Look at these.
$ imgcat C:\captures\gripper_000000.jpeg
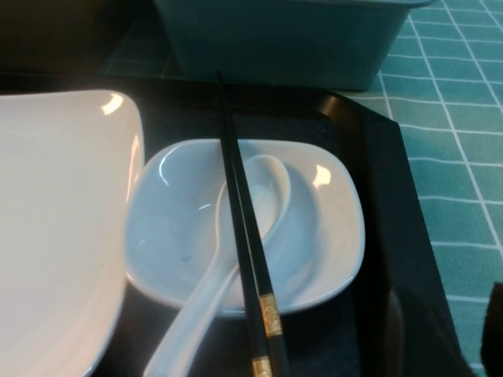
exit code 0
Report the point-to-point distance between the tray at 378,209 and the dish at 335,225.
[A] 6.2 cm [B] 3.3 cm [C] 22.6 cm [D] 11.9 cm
[B] 3.3 cm
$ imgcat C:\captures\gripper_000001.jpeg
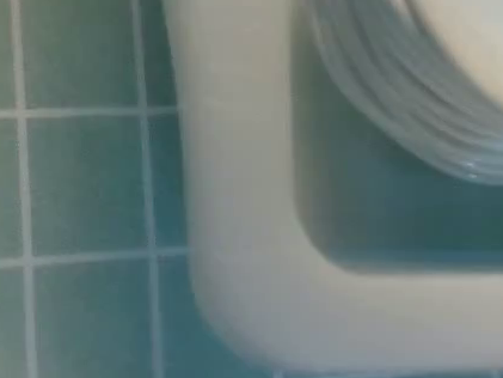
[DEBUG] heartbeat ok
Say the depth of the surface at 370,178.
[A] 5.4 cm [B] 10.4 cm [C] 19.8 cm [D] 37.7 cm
[D] 37.7 cm
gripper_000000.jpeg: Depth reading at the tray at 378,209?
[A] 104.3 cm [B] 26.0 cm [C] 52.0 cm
[B] 26.0 cm
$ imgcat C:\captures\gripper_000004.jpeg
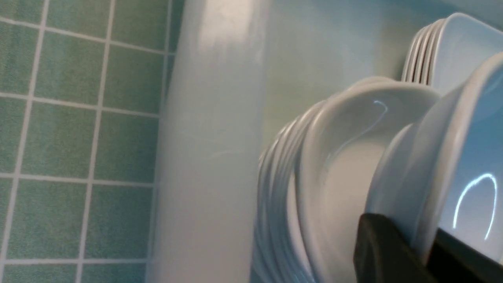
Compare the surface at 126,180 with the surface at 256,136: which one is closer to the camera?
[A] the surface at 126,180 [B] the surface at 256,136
[B] the surface at 256,136
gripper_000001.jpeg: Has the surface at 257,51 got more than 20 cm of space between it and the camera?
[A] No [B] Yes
[B] Yes
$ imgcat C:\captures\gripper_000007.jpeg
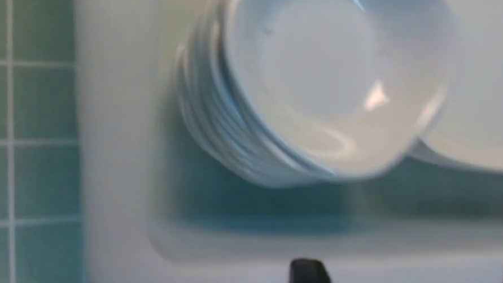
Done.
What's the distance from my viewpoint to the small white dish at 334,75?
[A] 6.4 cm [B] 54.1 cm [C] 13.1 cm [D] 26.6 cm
[D] 26.6 cm
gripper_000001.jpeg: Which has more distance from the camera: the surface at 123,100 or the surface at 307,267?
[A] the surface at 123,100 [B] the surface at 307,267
[A] the surface at 123,100
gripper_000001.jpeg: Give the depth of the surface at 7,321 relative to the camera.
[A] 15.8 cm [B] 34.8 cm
[B] 34.8 cm
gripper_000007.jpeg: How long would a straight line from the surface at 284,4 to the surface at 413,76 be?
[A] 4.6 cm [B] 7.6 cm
[B] 7.6 cm
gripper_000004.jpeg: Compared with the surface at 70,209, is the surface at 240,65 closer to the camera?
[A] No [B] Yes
[B] Yes
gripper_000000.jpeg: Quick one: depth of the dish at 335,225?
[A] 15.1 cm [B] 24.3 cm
[B] 24.3 cm
